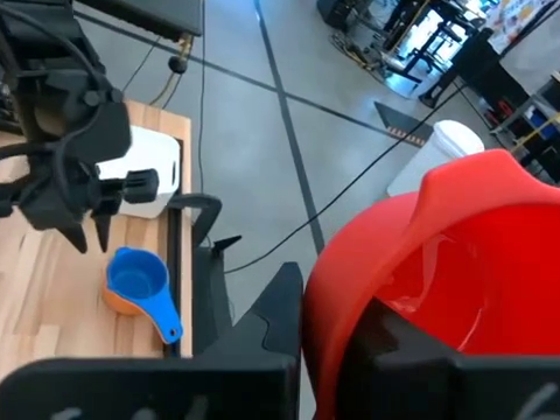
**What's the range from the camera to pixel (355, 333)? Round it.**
The camera is 7 centimetres from pixel (355, 333).

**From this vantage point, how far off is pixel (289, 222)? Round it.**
Around 215 centimetres.

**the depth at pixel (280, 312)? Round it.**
It's roughly 7 centimetres from the lens.

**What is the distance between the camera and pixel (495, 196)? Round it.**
8 centimetres.

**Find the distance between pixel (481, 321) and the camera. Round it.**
The depth is 12 centimetres.

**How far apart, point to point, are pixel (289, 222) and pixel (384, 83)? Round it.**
Around 302 centimetres, point to point.

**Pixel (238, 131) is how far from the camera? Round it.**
It's 246 centimetres away.

